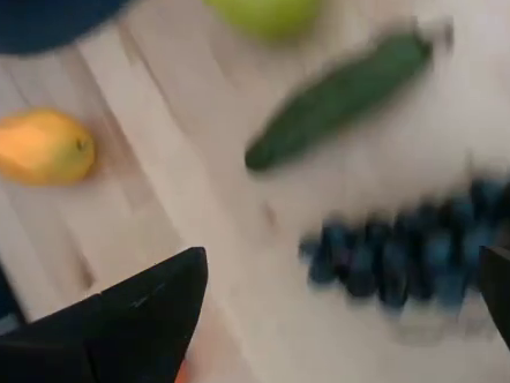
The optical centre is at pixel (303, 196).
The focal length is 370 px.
With axes x right, y down, z forward, give the vector in inches that goes from the camera to the dark cucumber.
(0.3, -1.9, 8.2)
